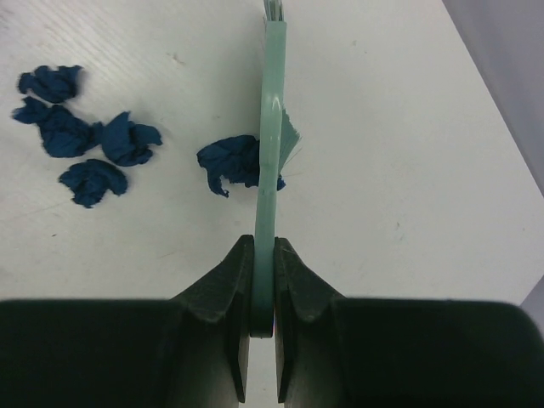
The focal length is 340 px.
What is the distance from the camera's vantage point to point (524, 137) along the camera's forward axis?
0.387 metres

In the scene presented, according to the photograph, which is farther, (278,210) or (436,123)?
(436,123)

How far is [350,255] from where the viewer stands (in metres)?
0.329

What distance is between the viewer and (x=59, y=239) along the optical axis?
0.755ft

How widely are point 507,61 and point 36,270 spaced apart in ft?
1.474

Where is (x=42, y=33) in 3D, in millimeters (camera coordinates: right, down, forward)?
(-136, -101, 198)

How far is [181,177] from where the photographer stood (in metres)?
0.250

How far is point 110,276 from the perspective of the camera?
0.249 m

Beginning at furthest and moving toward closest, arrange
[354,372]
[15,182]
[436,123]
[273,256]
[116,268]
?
1. [436,123]
2. [116,268]
3. [15,182]
4. [273,256]
5. [354,372]

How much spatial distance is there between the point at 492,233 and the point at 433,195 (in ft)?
0.392

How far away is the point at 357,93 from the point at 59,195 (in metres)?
0.243

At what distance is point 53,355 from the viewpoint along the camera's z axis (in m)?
0.030

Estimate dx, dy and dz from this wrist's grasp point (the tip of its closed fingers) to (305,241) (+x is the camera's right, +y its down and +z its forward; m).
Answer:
(0.035, 0.017, 0.156)

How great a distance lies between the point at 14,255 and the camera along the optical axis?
0.729 feet

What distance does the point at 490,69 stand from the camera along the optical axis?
13.43 inches

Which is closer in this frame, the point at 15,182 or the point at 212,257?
the point at 15,182

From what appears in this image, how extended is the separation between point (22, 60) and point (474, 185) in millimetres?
418

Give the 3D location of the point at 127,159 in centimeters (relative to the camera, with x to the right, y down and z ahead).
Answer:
(-9.6, -2.9, 22.4)

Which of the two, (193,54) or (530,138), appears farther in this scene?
(530,138)

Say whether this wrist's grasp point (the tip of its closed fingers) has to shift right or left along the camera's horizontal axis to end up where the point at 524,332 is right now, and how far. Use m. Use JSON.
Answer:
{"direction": "right", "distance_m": 0.028}

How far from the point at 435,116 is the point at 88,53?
0.299m

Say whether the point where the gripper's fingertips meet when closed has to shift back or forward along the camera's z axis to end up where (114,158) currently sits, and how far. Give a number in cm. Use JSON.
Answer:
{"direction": "forward", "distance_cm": 7.0}

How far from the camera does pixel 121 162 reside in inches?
8.83

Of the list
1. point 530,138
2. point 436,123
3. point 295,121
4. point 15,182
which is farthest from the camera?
point 530,138

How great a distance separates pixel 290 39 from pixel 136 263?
0.207 meters

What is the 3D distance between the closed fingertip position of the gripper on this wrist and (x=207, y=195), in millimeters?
123

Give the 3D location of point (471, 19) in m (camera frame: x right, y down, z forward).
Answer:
(0.190, -0.174, 0.312)
